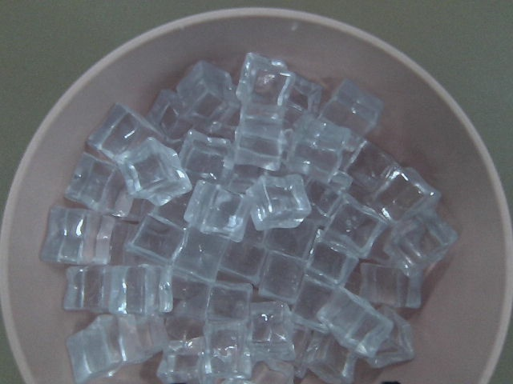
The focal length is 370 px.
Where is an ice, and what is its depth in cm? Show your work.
Position in the image: (280, 199)
Endpoints: (252, 203), (308, 199)
Apparent size = √((308 - 252)² + (203 - 199)²) = 56 px
Real size ≈ 2.7 cm
Distance = focal length × real size / apparent size = 370 × 2.7 / 56 = 17.8 cm
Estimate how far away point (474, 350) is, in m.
0.151
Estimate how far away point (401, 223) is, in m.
0.179
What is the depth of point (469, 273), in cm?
16.3
